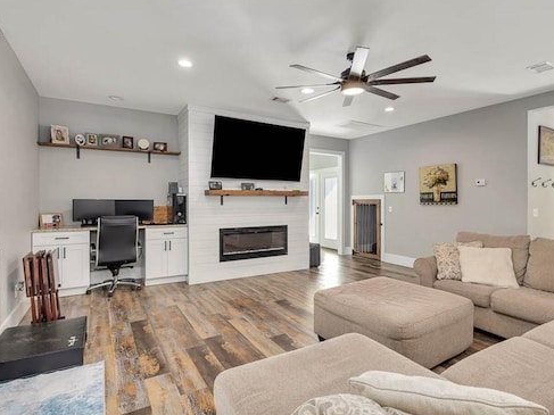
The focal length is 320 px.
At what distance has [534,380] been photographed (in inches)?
52.1

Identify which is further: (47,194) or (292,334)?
(47,194)

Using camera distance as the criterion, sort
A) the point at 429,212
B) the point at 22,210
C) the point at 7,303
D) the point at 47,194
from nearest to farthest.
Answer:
the point at 7,303 → the point at 22,210 → the point at 47,194 → the point at 429,212

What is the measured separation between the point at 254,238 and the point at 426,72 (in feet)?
11.0

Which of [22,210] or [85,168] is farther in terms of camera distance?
[85,168]

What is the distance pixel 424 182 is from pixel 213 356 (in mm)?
4715

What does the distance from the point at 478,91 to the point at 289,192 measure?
9.92ft

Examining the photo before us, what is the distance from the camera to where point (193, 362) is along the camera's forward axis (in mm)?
2415

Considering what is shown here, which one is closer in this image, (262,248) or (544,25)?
(544,25)

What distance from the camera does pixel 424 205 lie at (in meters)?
5.63

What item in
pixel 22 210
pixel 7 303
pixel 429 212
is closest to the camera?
pixel 7 303

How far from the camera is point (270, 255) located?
5.37m

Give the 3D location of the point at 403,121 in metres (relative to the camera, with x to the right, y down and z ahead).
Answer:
(2.28, -1.55, 5.63)

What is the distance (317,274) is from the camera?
5.32 metres

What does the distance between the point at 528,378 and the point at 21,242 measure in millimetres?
4408

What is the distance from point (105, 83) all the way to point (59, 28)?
1.23m

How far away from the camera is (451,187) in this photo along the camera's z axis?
5162 mm

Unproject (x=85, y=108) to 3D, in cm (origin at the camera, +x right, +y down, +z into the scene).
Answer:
(-274, -142, 468)

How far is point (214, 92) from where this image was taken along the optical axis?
13.7 ft

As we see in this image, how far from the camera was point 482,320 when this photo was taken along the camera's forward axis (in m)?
2.75

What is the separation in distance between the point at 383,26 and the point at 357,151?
4652 mm

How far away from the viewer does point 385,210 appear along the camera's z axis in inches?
254

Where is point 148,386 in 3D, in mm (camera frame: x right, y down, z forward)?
(-849, 1188, 2112)
